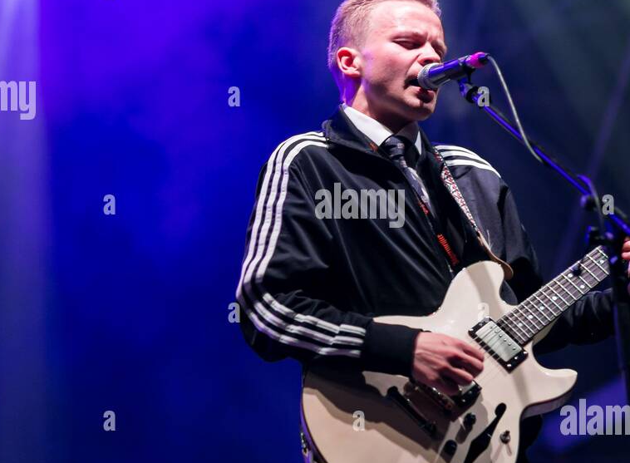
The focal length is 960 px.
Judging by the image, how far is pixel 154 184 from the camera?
426 centimetres

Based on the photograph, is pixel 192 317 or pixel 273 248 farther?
pixel 192 317

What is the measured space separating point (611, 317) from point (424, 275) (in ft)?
1.99

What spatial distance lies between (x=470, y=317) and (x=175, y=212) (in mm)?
1791

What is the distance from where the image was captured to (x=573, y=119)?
428cm

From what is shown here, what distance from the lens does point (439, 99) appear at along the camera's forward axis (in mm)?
4284

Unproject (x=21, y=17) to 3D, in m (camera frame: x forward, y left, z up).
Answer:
(4.28, 1.28, 0.93)

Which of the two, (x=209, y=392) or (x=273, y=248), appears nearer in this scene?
(x=273, y=248)

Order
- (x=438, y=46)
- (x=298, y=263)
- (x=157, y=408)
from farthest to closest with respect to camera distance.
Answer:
(x=157, y=408) → (x=438, y=46) → (x=298, y=263)

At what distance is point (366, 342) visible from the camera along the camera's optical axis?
2.66 metres

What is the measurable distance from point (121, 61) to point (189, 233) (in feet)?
2.68

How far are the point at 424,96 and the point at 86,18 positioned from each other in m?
1.83

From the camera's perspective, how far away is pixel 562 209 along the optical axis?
4.27 metres

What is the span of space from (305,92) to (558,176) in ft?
3.90

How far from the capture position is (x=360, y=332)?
268 cm

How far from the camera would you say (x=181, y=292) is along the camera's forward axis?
4.24 m

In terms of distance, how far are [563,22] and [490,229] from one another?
161 cm

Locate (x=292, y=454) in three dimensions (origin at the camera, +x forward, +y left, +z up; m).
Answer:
(4.19, 0.10, -0.97)

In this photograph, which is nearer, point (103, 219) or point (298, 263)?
point (298, 263)

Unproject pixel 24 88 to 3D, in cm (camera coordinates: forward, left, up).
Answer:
(425, 126, 62)

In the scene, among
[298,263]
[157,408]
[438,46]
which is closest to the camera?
[298,263]

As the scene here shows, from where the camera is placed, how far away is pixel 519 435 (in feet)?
8.87

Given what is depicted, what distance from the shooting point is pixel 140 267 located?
4.24 meters
